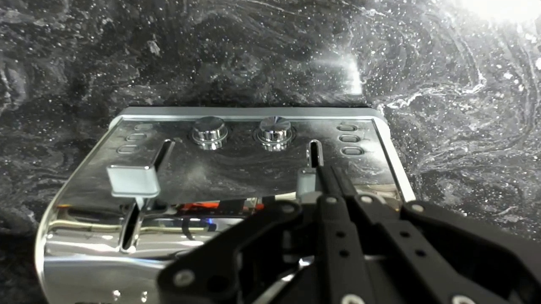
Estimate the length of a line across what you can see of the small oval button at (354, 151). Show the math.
Physical size ≈ 1.8 cm
Endpoints: (341, 151), (363, 151)
Size in the image = 363 - 341 = 22 px
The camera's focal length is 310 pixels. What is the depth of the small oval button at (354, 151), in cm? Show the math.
Distance from the camera = focal length · physical size / size in the image = 310 · 1.8 / 22 = 25.4 cm
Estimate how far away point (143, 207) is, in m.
0.208
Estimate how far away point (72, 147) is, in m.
0.348
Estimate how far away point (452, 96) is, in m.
0.302
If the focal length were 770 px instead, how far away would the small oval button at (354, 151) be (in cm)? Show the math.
Distance from the camera = focal length · physical size / size in the image = 770 · 1.8 / 22 = 63.0 cm
